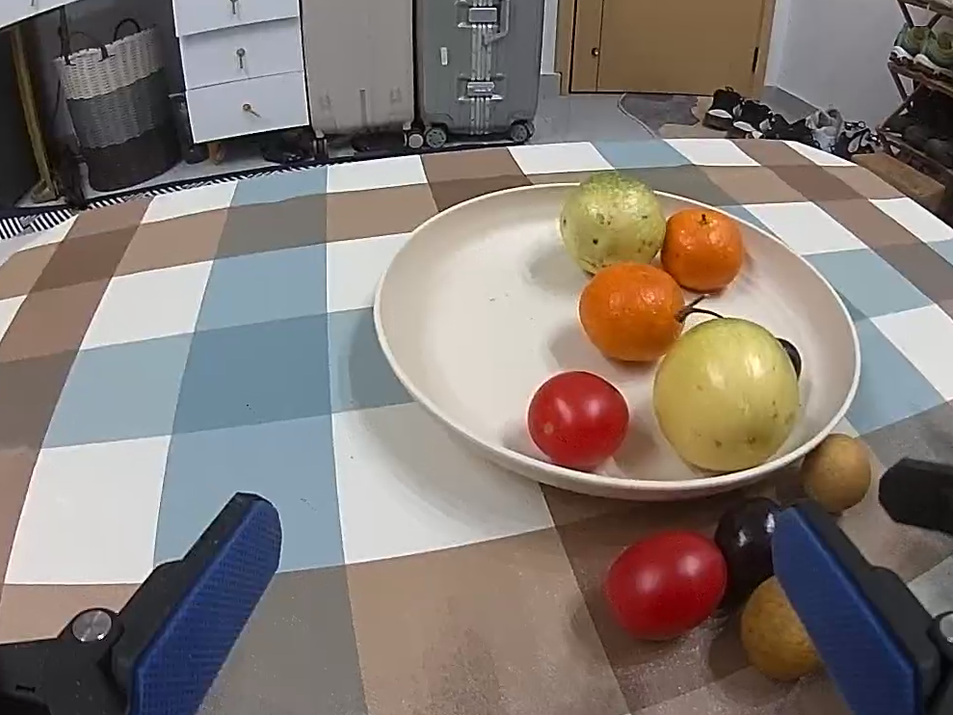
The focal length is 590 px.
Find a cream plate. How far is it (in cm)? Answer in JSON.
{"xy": [481, 291], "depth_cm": 26.8}
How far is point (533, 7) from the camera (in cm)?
141.3
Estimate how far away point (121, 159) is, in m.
1.338
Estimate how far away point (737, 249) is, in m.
0.265
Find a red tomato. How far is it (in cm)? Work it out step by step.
Pixel: (577, 416)
Edge pixels: (536, 392), (618, 447)
Size in the image = sqrt((618 - 536)^2 + (447 - 392)^2) = 99 px
Physical size ≈ 3.0 cm
Depth = focal length * physical size / size in the image = 590 * 3.0 / 99 = 17.9 cm
